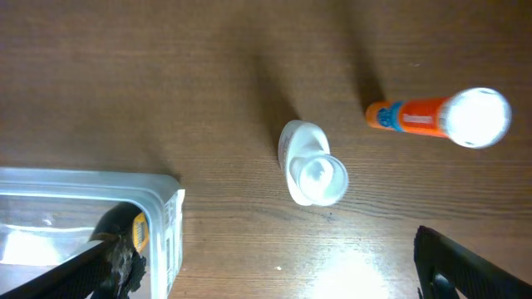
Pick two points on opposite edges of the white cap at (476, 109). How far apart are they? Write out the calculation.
Actual size ≈ 3.5 cm
Edges: (476, 88), (476, 148)
Apparent size = 148 - 88 = 60 px
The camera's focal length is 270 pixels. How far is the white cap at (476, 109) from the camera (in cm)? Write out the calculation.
Depth = focal length * actual size / apparent size = 270 * 3.5 / 60 = 15.8 cm
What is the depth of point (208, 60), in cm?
28.0
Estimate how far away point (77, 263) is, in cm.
6.9
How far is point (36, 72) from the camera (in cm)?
27.9
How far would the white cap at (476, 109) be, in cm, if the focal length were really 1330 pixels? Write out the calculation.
Depth = focal length * actual size / apparent size = 1330 * 3.5 / 60 = 77.6 cm
